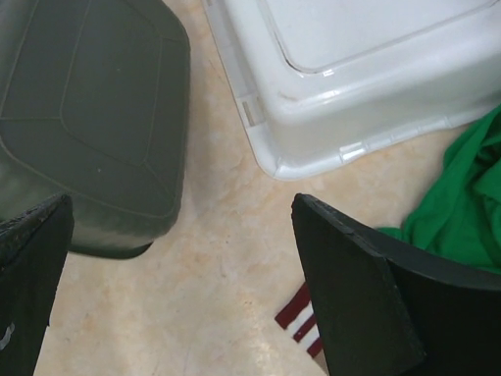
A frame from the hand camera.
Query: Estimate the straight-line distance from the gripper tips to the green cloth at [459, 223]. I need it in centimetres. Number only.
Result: 37.8
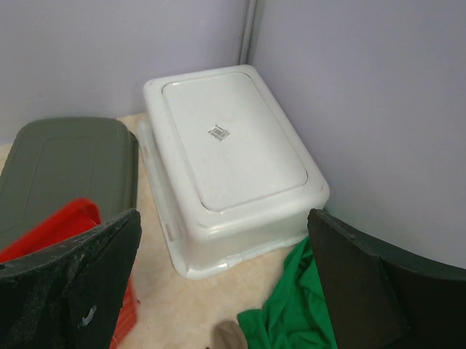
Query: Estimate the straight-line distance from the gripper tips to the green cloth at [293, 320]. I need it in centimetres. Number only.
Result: 43.2
